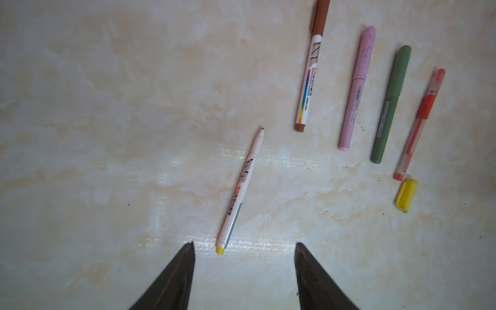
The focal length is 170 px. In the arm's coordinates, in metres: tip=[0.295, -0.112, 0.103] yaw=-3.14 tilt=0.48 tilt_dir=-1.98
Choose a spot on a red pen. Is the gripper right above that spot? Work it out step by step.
Red pen: pixel (438, 75)
Going straight down, the gripper lands at: (225, 199)
Error right in the picture: about 0.283 m
Error up in the picture: about 0.139 m
Picture right, in the arm's axes = (cos(yaw), sin(yaw)) = (cos(-3.14), sin(-3.14)) = (-1.000, -0.002)
Picture up, in the arm's axes = (-sin(yaw), cos(yaw)) = (0.002, -1.000)
Move = error right * picture right + error up * picture up = 0.283 * (-1.000, -0.002) + 0.139 * (0.002, -1.000) = (-0.283, -0.140) m
New position = tip + move = (0.295, -0.112) + (-0.283, -0.140) = (0.012, -0.252) m
Distance to move = sqrt((-0.283)^2 + (-0.140)^2) = 0.316 m
Lined up (within 0.02 m)? 0.316 >= 0.02, so no
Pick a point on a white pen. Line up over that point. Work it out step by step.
White pen: pixel (224, 236)
Going straight down, the gripper lands at: (225, 199)
Error right in the picture: about -0.001 m
Error up in the picture: about -0.037 m
Picture right, in the arm's axes = (cos(yaw), sin(yaw)) = (cos(-3.14), sin(-3.14)) = (-1.000, -0.002)
Picture up, in the arm's axes = (-sin(yaw), cos(yaw)) = (0.002, -1.000)
Move = error right * picture right + error up * picture up = -0.001 * (-1.000, -0.002) + (-0.037) * (0.002, -1.000) = (0.001, 0.037) m
New position = tip + move = (0.295, -0.112) + (0.001, 0.037) = (0.296, -0.075) m
Distance to move = sqrt(0.001^2 + 0.037^2) = 0.037 m
Lined up before moving (within 0.02 m)? 0.037 >= 0.02, so no
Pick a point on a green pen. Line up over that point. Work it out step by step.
Green pen: pixel (400, 66)
Going straight down, the gripper lands at: (225, 199)
Error right in the picture: about 0.214 m
Error up in the picture: about 0.144 m
Picture right, in the arm's axes = (cos(yaw), sin(yaw)) = (cos(-3.14), sin(-3.14)) = (-1.000, -0.002)
Picture up, in the arm's axes = (-sin(yaw), cos(yaw)) = (0.002, -1.000)
Move = error right * picture right + error up * picture up = 0.214 * (-1.000, -0.002) + 0.144 * (0.002, -1.000) = (-0.214, -0.144) m
New position = tip + move = (0.295, -0.112) + (-0.214, -0.144) = (0.081, -0.256) m
Distance to move = sqrt((-0.214)^2 + (-0.144)^2) = 0.258 m
Lined up before moving (within 0.02 m)? 0.258 >= 0.02, so no
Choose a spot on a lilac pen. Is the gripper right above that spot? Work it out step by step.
Lilac pen: pixel (369, 33)
Going straight down, the gripper lands at: (225, 199)
Error right in the picture: about 0.166 m
Error up in the picture: about 0.173 m
Picture right, in the arm's axes = (cos(yaw), sin(yaw)) = (cos(-3.14), sin(-3.14)) = (-1.000, -0.002)
Picture up, in the arm's axes = (-sin(yaw), cos(yaw)) = (0.002, -1.000)
Move = error right * picture right + error up * picture up = 0.166 * (-1.000, -0.002) + 0.173 * (0.002, -1.000) = (-0.166, -0.173) m
New position = tip + move = (0.295, -0.112) + (-0.166, -0.173) = (0.129, -0.285) m
Distance to move = sqrt((-0.166)^2 + (-0.173)^2) = 0.240 m
Lined up (within 0.02 m)? 0.240 >= 0.02, so no
